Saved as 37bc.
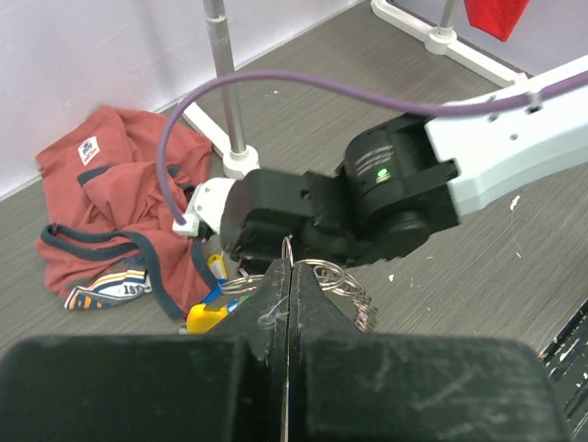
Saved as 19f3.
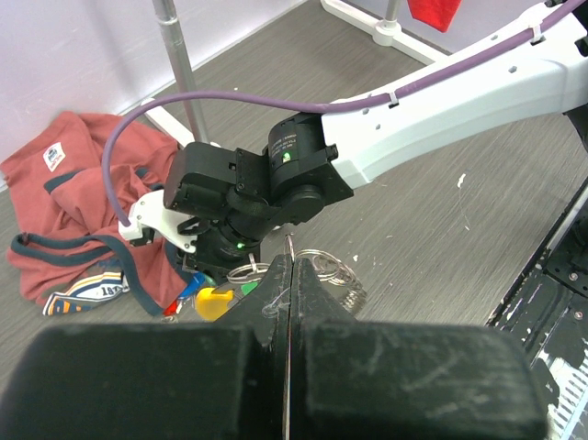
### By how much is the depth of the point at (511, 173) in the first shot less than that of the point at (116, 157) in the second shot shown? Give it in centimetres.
38 centimetres

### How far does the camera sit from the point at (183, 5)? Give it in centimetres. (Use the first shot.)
Approximately 67 centimetres

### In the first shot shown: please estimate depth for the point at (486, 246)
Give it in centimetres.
Approximately 56 centimetres

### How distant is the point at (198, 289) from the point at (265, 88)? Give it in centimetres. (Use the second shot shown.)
Approximately 42 centimetres

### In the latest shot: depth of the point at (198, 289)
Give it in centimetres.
Approximately 51 centimetres

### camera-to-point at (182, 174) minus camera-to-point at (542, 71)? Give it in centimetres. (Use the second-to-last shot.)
Approximately -16 centimetres

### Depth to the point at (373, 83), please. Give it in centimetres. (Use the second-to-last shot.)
Approximately 75 centimetres

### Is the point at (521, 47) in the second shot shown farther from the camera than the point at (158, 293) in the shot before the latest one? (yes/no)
No

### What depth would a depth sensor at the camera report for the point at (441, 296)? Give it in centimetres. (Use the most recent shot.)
Approximately 51 centimetres

